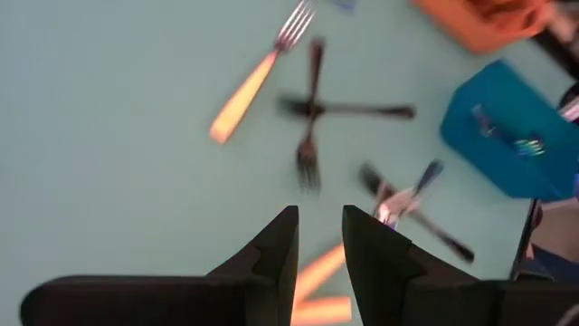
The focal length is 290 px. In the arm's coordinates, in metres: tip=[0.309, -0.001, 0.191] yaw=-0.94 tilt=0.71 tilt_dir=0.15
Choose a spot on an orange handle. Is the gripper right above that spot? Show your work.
Orange handle: pixel (223, 126)
Going straight down, the gripper lands at: (229, 235)
Offset right in the image ≈ -0.014 m
Offset up in the image ≈ 0.106 m
Image right, in the arm's axes = (cos(yaw), sin(yaw)) = (cos(-0.94), sin(-0.94)) = (0.590, -0.808)
Image up, in the arm's axes = (-sin(yaw), cos(yaw)) = (0.808, 0.590)
Move = offset right × image right + offset up × image up = -0.014 × (0.590, -0.808) + 0.106 × (0.808, 0.590) = (0.077, 0.074) m
Goal = tip + move = (0.309, -0.001) + (0.077, 0.074) = (0.386, 0.073) m
Distance to move = √(0.077² + 0.074²) = 0.107 m
Lined up (within 0.02 m)? 0.107 ≥ 0.02, so no
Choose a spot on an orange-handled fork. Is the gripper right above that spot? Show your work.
Orange-handled fork: pixel (233, 110)
Going straight down, the gripper lands at: (229, 235)
Offset right in the image ≈ -0.005 m
Offset up in the image ≈ 0.126 m
Image right, in the arm's axes = (cos(yaw), sin(yaw)) = (cos(-0.94), sin(-0.94)) = (0.590, -0.808)
Image up, in the arm's axes = (-sin(yaw), cos(yaw)) = (0.808, 0.590)
Move = offset right × image right + offset up × image up = -0.005 × (0.590, -0.808) + 0.126 × (0.808, 0.590) = (0.099, 0.078) m
Goal = tip + move = (0.309, -0.001) + (0.099, 0.078) = (0.408, 0.077) m
Distance to move = √(0.099² + 0.078²) = 0.126 m
Lined up (within 0.02 m)? 0.126 ≥ 0.02, so no
